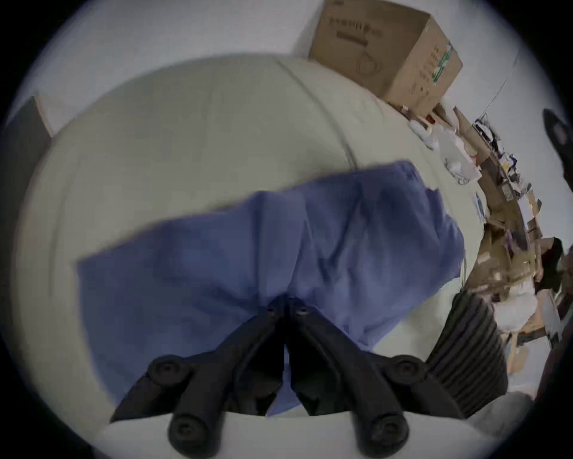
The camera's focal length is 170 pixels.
true distance the surface at 202,192 to the surface at 302,252 - 10.2 cm.
distance from the surface at 397,156 to the surface at 328,215 - 20.6 cm.
camera-to-surface at 202,192 distance - 13.6 cm.
the surface at 296,109/the surface at 310,342 closer to camera - The surface at 310,342.
the surface at 397,156 depth value - 23.8 cm.
